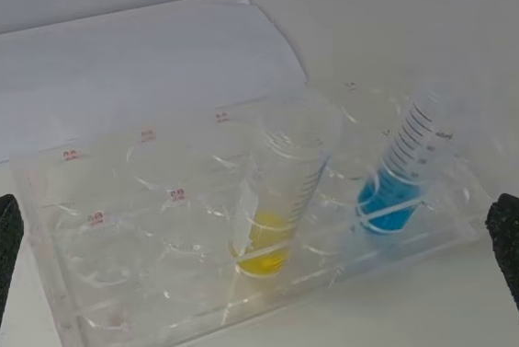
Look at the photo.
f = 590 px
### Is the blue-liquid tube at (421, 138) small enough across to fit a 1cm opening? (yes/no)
No

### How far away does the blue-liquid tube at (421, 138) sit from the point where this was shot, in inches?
Around 10in

